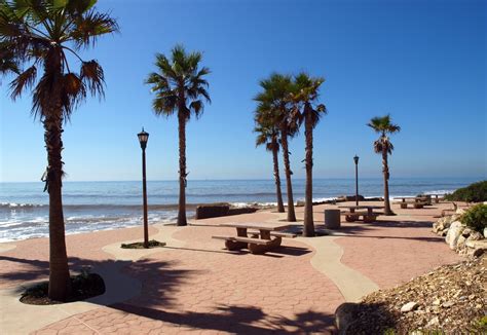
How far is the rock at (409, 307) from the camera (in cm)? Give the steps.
Endpoints: (400, 310), (418, 304)
Real size ≈ 23.5 cm
Apparent size = √((418 - 400)² + (310 - 304)²) = 19 px
Focal length ≈ 370 px
Distance = focal length · real size / apparent size = 370 · 23.5 / 19 = 457.6 cm
